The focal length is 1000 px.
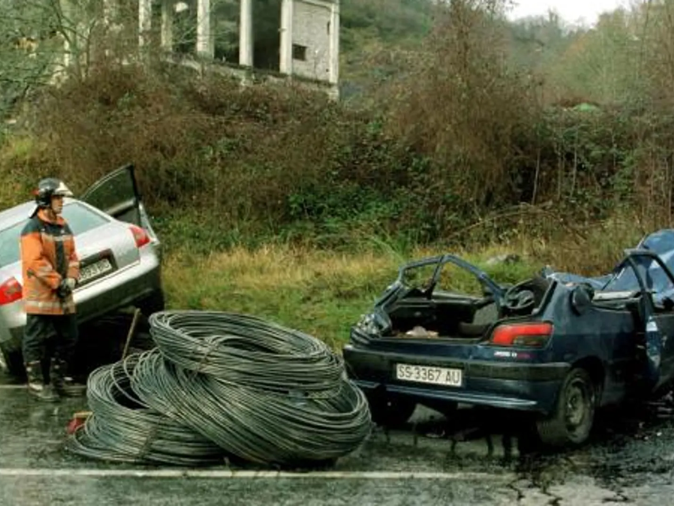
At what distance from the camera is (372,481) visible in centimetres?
622

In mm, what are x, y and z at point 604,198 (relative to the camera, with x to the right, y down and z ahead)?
(4624, -949, 17393)

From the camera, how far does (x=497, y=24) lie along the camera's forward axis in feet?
57.6

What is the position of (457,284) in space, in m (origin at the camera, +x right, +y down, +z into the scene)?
(1.59, 0.42, 13.26)

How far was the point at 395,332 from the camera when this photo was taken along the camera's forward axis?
775cm

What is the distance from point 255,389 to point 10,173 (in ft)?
46.2

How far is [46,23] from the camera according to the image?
1970cm

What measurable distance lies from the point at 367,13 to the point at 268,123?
21.8 metres

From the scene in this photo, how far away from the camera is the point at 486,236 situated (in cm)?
1690

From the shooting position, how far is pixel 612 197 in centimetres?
1724

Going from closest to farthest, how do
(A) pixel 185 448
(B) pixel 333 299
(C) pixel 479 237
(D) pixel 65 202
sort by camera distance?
(A) pixel 185 448
(D) pixel 65 202
(B) pixel 333 299
(C) pixel 479 237

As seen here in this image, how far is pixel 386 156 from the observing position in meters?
18.8

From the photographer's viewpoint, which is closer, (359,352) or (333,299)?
(359,352)

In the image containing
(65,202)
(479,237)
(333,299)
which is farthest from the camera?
(479,237)

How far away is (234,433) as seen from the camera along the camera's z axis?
6306 millimetres

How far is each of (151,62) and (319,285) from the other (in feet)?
24.5

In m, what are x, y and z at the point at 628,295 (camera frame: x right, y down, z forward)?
(2.33, 0.34, 8.04)

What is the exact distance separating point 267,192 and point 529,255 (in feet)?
17.4

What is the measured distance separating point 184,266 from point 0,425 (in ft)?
24.1

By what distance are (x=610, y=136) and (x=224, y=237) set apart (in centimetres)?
731

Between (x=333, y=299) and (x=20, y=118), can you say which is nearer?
(x=333, y=299)

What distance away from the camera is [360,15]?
130ft

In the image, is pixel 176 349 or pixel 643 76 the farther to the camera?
pixel 643 76
